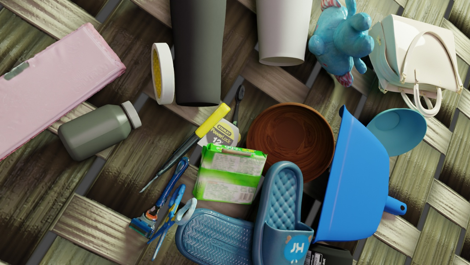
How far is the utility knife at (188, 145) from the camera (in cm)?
54.6
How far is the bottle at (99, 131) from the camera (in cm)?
50.2
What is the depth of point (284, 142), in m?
0.560
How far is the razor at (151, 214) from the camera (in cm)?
54.4
